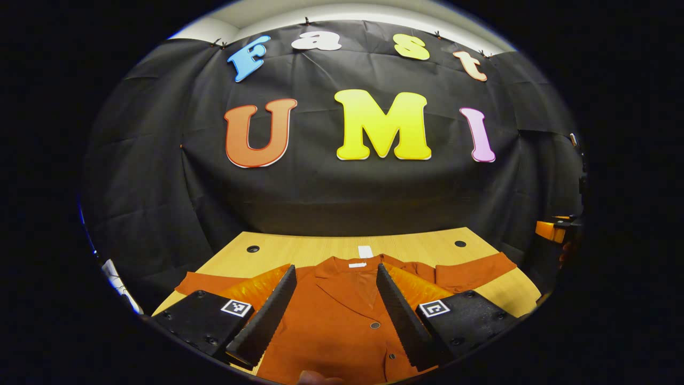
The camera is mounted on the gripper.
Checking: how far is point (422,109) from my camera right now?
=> That's 21.5 inches.
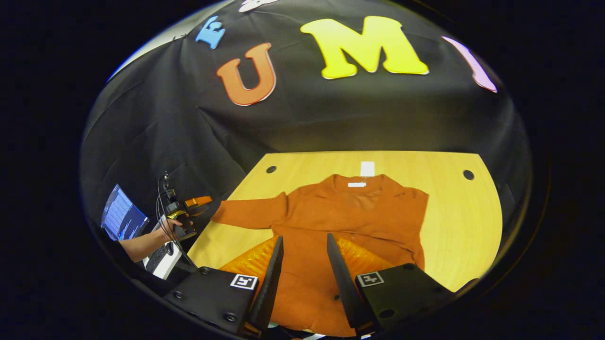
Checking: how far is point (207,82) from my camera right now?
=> That's 19.6 inches.
